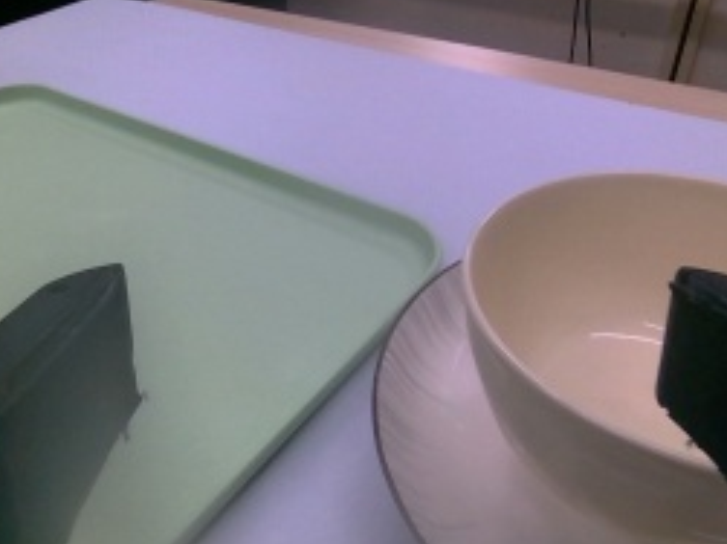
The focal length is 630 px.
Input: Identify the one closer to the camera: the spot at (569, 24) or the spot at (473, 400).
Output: The spot at (473, 400)
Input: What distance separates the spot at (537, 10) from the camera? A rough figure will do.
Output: Approx. 1.55 meters
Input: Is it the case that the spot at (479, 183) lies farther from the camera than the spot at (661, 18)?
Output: No
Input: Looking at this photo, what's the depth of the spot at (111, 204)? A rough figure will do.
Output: Approx. 0.34 meters
